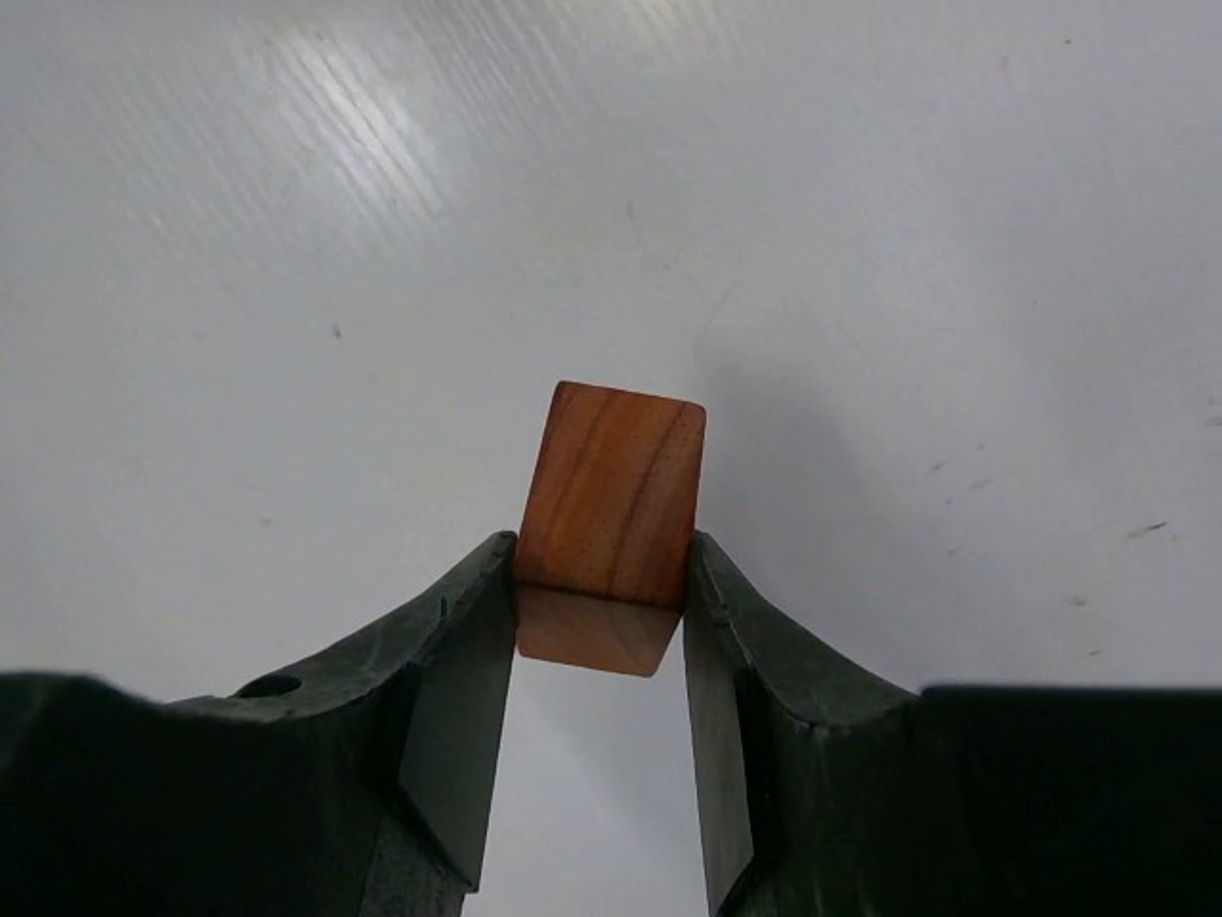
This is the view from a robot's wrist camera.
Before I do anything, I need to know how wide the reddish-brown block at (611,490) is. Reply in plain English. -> The width of the reddish-brown block at (611,490) is 1.2 inches.
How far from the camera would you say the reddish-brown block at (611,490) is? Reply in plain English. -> Measured from the camera, the reddish-brown block at (611,490) is 5.3 inches away.
